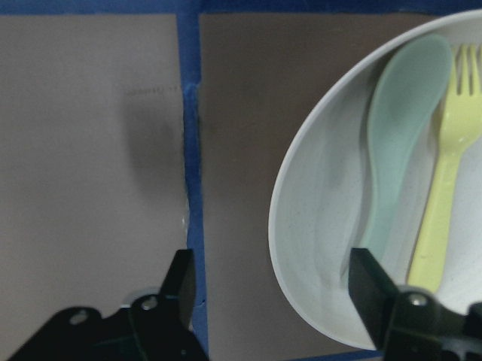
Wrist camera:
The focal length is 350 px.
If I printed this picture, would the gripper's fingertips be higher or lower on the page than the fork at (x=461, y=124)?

lower

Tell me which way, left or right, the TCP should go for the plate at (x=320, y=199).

right

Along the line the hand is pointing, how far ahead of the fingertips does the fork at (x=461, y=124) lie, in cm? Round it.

3 centimetres

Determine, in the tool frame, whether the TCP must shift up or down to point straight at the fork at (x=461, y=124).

up

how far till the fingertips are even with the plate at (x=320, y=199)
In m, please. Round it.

0.05 metres

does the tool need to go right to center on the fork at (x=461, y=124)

yes

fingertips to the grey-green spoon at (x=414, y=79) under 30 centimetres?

yes

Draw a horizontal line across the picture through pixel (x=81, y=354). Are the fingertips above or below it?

above

